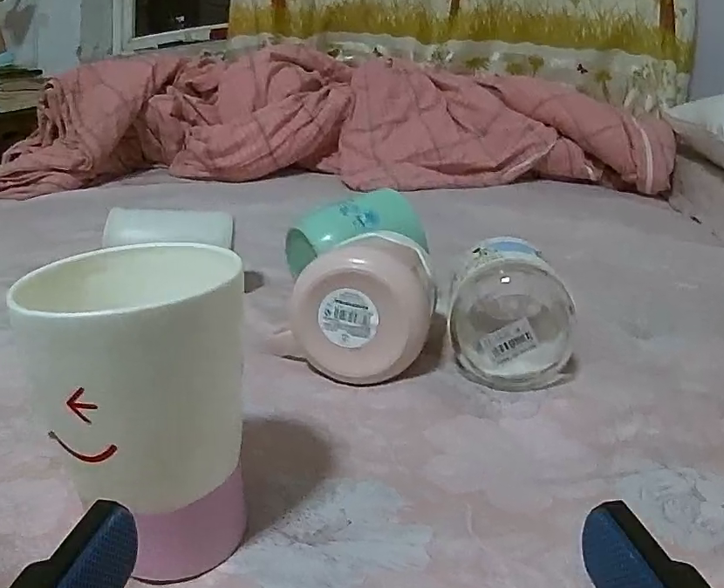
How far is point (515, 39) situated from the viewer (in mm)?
1160

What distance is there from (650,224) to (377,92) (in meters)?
0.605

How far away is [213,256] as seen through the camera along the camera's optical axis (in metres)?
0.177

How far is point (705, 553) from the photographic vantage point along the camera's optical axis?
0.161m

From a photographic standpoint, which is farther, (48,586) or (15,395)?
(15,395)

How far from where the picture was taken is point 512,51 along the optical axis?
117.6 cm

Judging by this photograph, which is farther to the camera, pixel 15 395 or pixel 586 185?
pixel 586 185

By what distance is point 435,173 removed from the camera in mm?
980

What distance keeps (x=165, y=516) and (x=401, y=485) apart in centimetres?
10.5

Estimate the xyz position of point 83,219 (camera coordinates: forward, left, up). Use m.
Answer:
(0.739, 0.425, 0.123)

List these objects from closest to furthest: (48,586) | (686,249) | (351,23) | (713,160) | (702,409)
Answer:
(48,586) → (702,409) → (686,249) → (713,160) → (351,23)

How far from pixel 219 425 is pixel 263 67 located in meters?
1.078

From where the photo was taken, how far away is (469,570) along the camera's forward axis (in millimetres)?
167

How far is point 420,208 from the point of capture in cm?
78.3

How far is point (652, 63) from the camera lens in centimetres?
105.5

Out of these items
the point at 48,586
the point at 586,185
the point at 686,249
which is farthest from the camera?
the point at 586,185

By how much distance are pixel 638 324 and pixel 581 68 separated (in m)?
0.956

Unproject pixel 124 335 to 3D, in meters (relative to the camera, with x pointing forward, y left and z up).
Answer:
(0.127, 0.061, -0.010)

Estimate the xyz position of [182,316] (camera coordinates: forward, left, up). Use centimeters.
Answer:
(13.5, 4.7, -0.5)

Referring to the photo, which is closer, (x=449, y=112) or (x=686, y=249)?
(x=686, y=249)

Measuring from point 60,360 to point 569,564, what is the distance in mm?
180

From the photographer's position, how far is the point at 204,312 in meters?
0.140

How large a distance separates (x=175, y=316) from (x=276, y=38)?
4.482 feet
